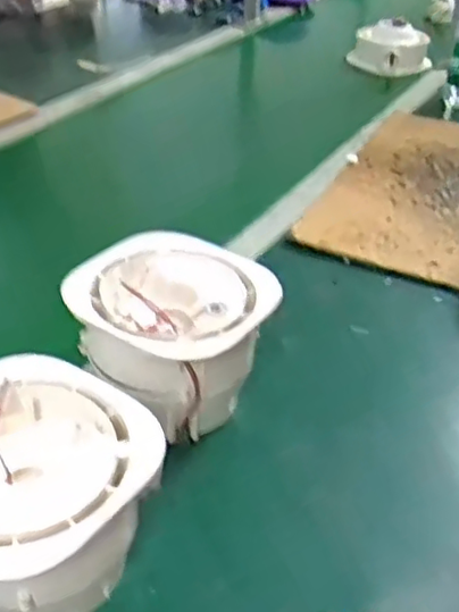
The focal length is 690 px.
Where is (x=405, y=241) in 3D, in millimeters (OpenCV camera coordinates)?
(195, -71, 780)

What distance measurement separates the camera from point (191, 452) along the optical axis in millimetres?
521

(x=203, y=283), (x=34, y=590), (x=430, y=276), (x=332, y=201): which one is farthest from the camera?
(x=332, y=201)

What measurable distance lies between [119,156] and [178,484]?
158.9 cm

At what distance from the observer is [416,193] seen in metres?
0.891

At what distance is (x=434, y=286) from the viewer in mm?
704

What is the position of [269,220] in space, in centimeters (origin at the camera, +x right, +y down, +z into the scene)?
(4.7, -9.9, 81.3)

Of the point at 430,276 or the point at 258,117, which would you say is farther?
the point at 258,117

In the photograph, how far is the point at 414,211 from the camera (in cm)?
84.8

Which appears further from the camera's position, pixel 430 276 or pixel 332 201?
pixel 332 201

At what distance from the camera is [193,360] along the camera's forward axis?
0.466 metres

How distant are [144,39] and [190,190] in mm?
406

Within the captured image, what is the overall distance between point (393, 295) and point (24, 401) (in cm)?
40.1

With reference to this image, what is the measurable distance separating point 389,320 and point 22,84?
40.39 inches

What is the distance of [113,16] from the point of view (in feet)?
5.983

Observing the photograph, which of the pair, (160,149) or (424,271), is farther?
(160,149)

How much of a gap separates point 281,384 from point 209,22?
1320 millimetres

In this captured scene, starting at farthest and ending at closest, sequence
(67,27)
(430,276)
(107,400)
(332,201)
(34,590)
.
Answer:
(67,27) → (332,201) → (430,276) → (107,400) → (34,590)

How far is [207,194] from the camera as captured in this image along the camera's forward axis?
6.382 feet

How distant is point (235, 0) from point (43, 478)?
1579 mm

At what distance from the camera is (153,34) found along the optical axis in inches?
69.84

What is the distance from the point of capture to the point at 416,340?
0.655 metres

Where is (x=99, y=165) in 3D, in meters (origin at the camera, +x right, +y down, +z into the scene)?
(-0.373, -0.402, 1.982)
